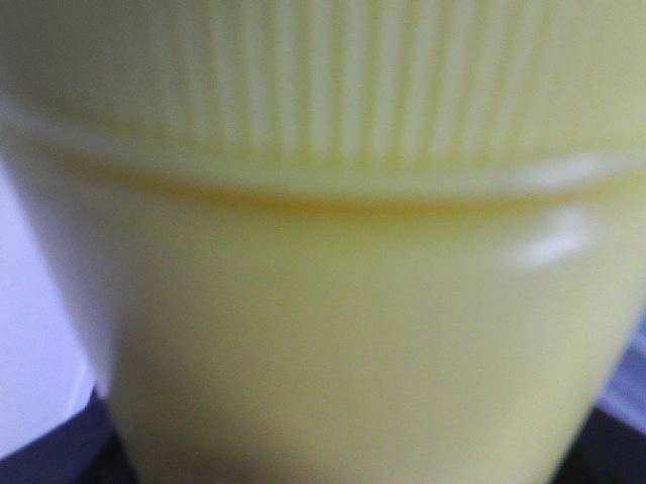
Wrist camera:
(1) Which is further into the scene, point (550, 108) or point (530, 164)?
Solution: Looks like point (530, 164).
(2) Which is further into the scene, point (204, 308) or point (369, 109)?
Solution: Looks like point (369, 109).
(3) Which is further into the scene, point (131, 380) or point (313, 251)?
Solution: Looks like point (313, 251).
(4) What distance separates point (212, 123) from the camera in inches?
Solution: 6.3 in or so.
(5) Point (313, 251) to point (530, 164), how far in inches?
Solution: ~4.9 in
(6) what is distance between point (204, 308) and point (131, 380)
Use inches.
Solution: 0.9 in or so.
